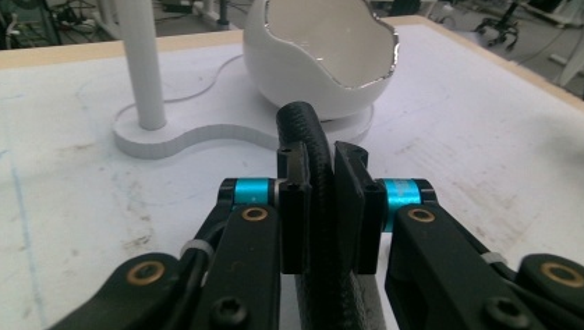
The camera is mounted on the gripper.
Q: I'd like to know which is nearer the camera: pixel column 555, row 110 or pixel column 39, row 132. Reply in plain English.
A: Closer: pixel column 39, row 132
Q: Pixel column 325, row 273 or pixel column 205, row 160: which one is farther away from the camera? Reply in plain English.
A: That's pixel column 205, row 160.
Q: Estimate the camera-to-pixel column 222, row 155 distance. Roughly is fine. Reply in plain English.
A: Approximately 250 mm.
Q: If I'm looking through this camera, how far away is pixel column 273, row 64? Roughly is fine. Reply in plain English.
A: Looks like 226 mm.
